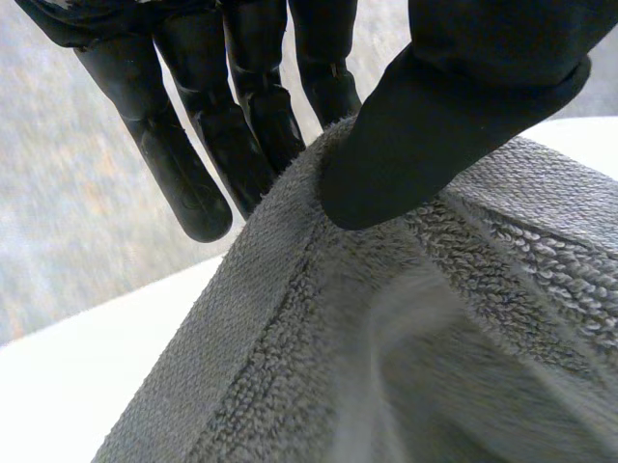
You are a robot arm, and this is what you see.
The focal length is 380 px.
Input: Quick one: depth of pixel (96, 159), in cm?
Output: around 54.1 centimeters
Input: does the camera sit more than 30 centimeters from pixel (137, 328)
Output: yes
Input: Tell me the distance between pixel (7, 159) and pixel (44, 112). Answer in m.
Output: around 0.080 meters
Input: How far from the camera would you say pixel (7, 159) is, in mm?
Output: around 500 millimeters
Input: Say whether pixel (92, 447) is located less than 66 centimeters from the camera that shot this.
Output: yes
